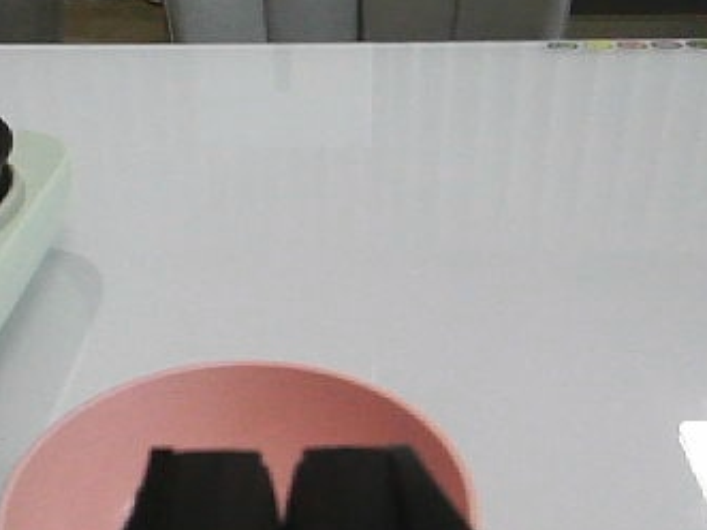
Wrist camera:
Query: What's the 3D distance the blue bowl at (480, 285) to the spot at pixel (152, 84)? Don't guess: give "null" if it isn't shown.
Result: null
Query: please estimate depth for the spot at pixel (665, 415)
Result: About 44.3 centimeters.
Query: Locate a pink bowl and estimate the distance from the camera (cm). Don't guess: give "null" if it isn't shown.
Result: (227, 407), 36.0 centimeters
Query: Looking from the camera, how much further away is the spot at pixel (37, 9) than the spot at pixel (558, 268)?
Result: About 75.8 centimeters.
